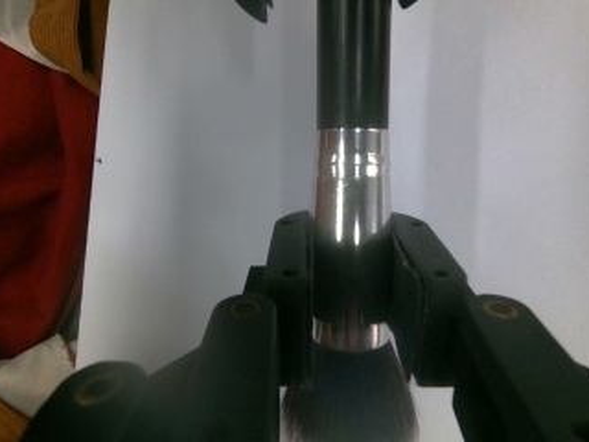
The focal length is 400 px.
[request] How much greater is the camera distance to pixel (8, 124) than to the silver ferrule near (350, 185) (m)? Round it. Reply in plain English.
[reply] That's about 0.14 m.
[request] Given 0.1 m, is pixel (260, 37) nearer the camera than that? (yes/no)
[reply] no
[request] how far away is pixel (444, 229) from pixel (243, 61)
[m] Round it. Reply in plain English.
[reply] Somewhere around 0.10 m.
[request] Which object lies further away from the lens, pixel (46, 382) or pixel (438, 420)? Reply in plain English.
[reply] pixel (46, 382)
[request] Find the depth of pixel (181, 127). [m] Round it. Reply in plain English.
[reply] The depth is 0.16 m.
